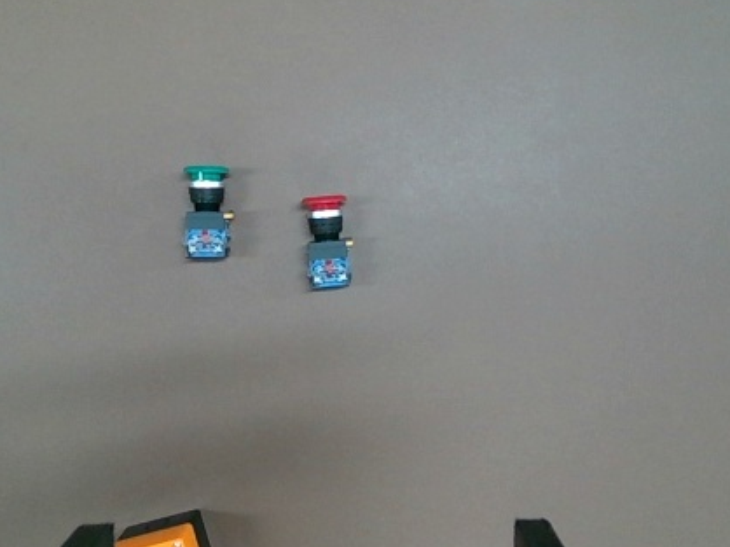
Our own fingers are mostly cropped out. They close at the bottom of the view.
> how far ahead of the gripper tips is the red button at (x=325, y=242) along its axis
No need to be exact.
41 cm from the fingertips.
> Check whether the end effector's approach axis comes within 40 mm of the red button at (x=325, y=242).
no
